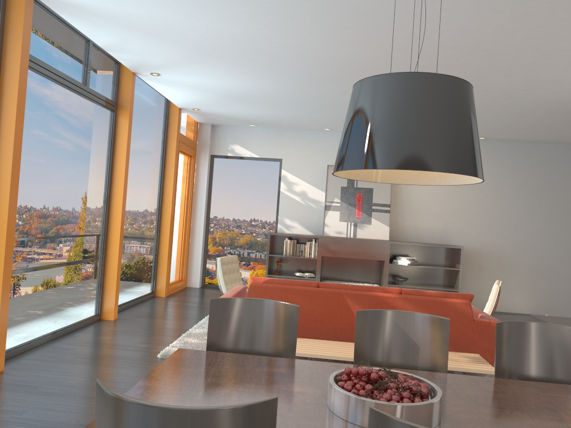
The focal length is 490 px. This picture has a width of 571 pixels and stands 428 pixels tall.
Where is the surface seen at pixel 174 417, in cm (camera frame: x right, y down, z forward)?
(-25, 47, 112)

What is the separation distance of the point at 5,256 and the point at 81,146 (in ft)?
6.01

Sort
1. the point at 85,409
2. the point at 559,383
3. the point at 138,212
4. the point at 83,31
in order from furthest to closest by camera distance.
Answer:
1. the point at 138,212
2. the point at 83,31
3. the point at 85,409
4. the point at 559,383

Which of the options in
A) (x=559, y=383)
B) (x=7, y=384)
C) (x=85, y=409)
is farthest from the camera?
(x=7, y=384)

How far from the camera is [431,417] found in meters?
1.73

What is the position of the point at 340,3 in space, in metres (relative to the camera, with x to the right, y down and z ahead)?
(0.44, -1.63, 3.90)

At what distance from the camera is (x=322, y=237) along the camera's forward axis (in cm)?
870

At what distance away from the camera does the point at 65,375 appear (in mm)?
4089

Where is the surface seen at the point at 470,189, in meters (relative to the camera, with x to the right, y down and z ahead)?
(3.43, -0.38, 9.18)

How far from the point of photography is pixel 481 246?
30.0ft

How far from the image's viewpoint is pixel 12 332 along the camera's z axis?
14.7ft

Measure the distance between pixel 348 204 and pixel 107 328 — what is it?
487cm

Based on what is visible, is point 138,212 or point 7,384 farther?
point 138,212

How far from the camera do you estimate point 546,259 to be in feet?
29.6

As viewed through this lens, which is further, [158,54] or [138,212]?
[138,212]

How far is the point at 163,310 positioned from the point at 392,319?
507cm

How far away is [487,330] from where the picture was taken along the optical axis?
444 centimetres

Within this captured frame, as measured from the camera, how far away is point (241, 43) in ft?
16.3

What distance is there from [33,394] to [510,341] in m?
3.28

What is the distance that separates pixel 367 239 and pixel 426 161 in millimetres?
7106

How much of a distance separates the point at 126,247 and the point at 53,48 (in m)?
2.98

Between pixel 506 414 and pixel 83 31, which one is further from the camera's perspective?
pixel 83 31

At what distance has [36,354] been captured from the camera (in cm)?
459
